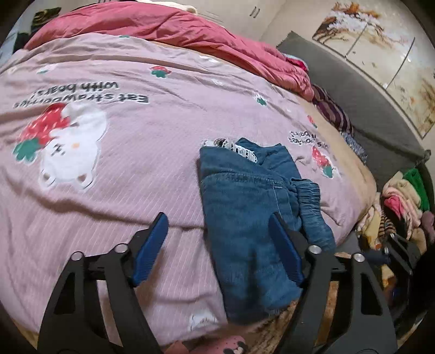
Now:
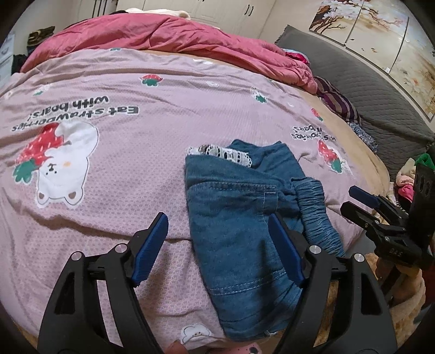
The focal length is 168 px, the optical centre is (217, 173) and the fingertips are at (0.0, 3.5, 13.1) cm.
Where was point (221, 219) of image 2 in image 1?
[237, 209]
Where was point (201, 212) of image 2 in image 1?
[218, 200]
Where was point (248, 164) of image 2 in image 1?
[254, 162]
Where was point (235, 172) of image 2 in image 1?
[247, 166]
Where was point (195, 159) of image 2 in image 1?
[212, 151]
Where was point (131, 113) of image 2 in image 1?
[141, 102]
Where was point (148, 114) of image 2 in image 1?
[157, 104]
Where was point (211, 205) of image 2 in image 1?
[229, 195]
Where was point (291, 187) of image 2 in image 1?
[292, 185]
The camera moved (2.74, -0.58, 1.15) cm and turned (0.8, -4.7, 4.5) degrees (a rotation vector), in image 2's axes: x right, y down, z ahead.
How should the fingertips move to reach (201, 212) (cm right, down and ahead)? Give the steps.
Match in image 1: (218, 200)
Lens distortion: small
Without the rotation = (218, 200) rotated by (-0.8, 4.7, -4.5) degrees = (234, 202)
Shift in x = 234 - 201 = 33 px
Pixels from centre = 234 - 217 = 17 px
Depth = (focal length * move right - pixels from centre * move ahead) / shift = (168 * 2.74 - 17 * 1.15) / 33 = (460.32 - 19.55) / 33 = 440.77 / 33 = 13.4 cm
Right of the camera = (x - centre x) * depth / focal length = (201 - 217) * 13.4 / 168 = -1.3 cm
Down from the camera = (y - centre y) * depth / focal length = (212 - 173) * 13.4 / 168 = 3.1 cm
Offset = (right, down, depth) - fingertips = (-1.3, 3.1, 13.4) - (0.0, 3.5, 13.1) = (-1.3, -0.4, 0.3) cm
If I closed now, would that point be between the fingertips? yes
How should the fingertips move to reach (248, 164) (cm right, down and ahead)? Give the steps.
Match in image 1: (254, 162)
Lens distortion: small
Without the rotation = (254, 162) rotated by (-0.8, 4.7, -4.5) degrees = (268, 161)
Shift in x = 268 - 248 = 20 px
Pixels from centre = 268 - 217 = 51 px
Depth = (focal length * move right - pixels from centre * move ahead) / shift = (168 * 2.74 - 51 * 1.15) / 20 = (460.32 - 58.65) / 20 = 401.67 / 20 = 20.1 cm
Right of the camera = (x - centre x) * depth / focal length = (248 - 217) * 20.1 / 168 = 3.7 cm
Down from the camera = (y - centre y) * depth / focal length = (164 - 173) * 20.1 / 168 = -1.1 cm
Offset = (right, down, depth) - fingertips = (3.7, -1.1, 20.1) - (0.0, 3.5, 13.1) = (3.7, -4.6, 7.0) cm
If I closed now, would that point be between the fingertips? no
